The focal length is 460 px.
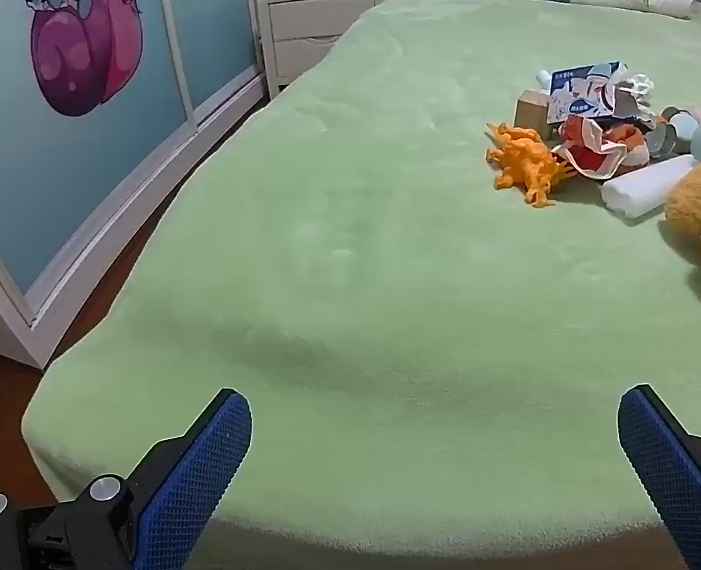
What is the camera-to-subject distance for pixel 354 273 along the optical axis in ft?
0.87

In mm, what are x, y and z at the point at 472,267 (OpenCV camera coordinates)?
(69, -10, 254)

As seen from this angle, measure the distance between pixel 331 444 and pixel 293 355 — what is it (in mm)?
52

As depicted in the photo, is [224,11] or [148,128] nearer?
[148,128]

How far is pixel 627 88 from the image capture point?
309mm

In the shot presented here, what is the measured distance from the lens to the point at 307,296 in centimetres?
25.9

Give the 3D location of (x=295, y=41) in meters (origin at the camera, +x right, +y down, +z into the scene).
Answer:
(-0.266, -0.995, 1.714)

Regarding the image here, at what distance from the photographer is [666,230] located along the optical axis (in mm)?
252

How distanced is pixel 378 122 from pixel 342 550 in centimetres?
35.9

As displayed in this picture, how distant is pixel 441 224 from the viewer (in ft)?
0.94

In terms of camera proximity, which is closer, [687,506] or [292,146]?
[687,506]

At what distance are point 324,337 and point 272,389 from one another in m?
0.04

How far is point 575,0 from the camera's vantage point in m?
1.11

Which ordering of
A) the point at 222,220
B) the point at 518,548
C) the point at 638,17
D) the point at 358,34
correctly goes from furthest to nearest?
the point at 638,17, the point at 358,34, the point at 222,220, the point at 518,548

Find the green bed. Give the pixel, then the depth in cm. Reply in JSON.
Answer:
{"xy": [358, 246], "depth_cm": 28.1}

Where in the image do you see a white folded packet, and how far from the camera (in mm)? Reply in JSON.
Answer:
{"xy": [646, 186], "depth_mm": 263}

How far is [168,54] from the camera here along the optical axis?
1.29 m

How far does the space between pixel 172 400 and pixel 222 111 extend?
5.401ft

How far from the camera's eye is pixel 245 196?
1.127ft
